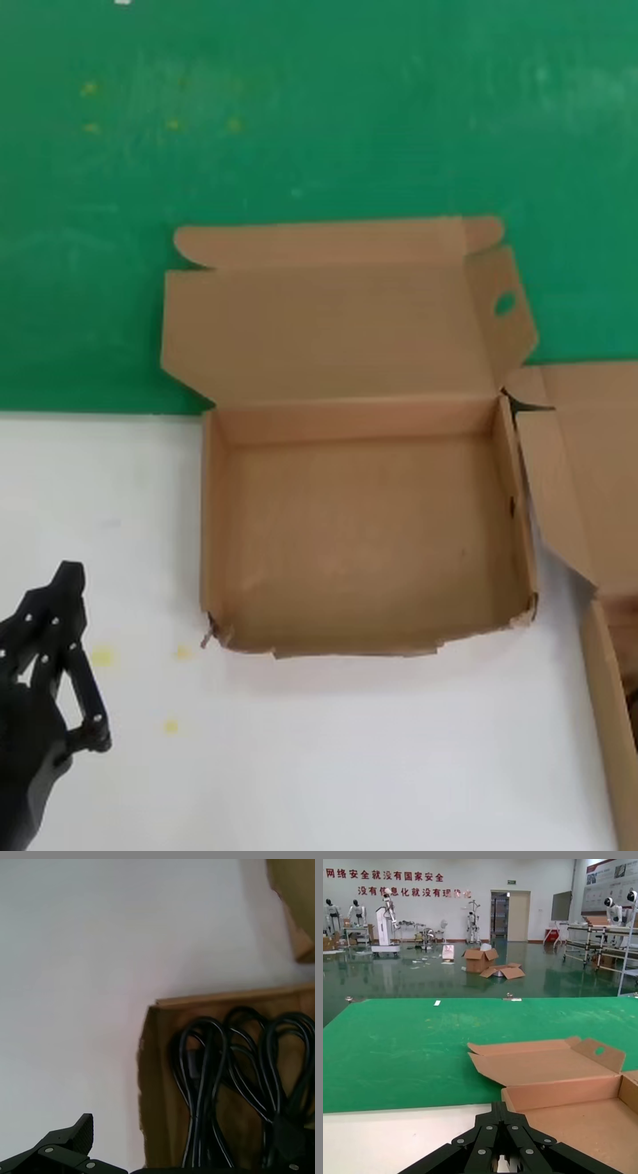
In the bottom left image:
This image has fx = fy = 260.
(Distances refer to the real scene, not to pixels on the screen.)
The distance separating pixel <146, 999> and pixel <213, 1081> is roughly 12.1cm.
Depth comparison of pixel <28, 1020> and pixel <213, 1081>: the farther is pixel <28, 1020>.
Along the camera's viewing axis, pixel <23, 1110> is 28.9cm out.
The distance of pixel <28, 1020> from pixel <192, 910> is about 24.0cm.
